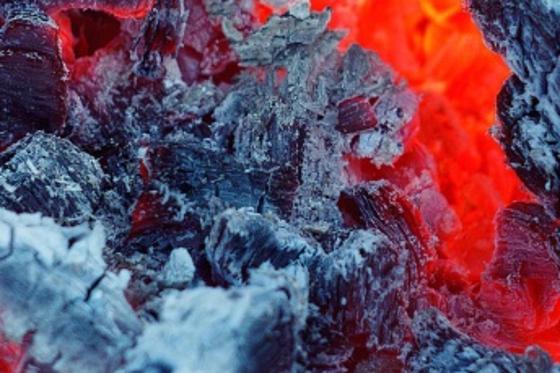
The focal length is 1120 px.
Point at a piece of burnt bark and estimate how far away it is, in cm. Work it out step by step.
Pixel: (332, 274)
Endpoints: (214, 228), (404, 308)
Size in the image = √((404 − 214)² + (308 − 228)²) = 206 px
Real size ≈ 5.8 cm
Depth = focal length × real size ÷ size in the image = 1120 × 5.8 ÷ 206 = 31.5 cm
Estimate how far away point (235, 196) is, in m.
0.335
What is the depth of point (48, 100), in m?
0.339
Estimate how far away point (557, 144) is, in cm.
30.8
